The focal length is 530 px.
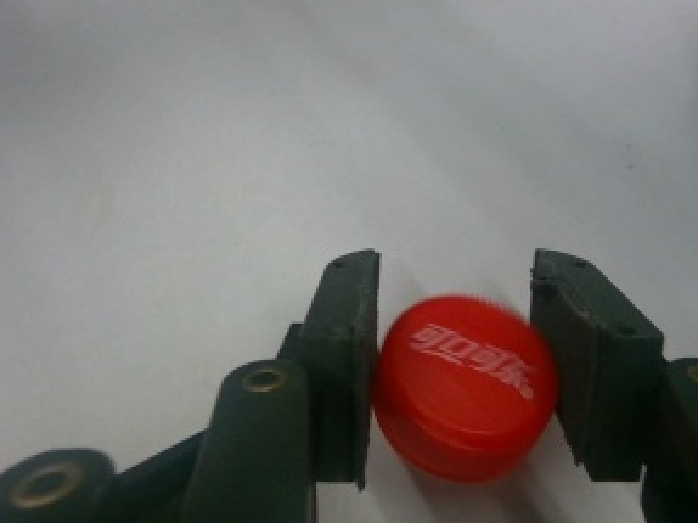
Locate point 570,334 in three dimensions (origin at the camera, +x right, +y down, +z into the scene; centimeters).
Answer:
(3.2, 1.1, 7.4)

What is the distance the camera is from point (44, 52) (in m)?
0.182

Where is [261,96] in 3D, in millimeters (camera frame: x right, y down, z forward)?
(-24, -47, 154)

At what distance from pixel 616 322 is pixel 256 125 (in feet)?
0.368

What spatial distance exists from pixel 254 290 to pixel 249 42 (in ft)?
0.280

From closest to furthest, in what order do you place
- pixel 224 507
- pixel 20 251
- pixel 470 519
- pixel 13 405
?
pixel 224 507 → pixel 470 519 → pixel 13 405 → pixel 20 251

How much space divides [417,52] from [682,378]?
0.391 ft

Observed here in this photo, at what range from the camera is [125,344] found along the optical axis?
12.5 cm

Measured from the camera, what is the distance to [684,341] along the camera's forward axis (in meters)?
0.100

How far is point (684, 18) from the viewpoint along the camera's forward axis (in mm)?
139

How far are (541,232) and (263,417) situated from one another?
81 mm

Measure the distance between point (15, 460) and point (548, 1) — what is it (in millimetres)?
178

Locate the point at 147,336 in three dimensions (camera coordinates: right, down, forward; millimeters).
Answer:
(-45, 17, 125)

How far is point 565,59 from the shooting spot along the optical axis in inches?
5.50

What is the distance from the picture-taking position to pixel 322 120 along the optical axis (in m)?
0.146

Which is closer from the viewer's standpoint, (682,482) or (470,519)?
(682,482)

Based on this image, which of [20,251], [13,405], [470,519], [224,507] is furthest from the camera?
[20,251]

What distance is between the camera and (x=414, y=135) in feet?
0.452

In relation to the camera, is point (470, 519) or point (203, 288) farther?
point (203, 288)

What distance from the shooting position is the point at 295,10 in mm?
170

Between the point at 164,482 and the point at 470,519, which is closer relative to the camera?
the point at 164,482

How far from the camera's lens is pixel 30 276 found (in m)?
0.140

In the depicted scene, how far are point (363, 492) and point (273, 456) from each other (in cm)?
5.0
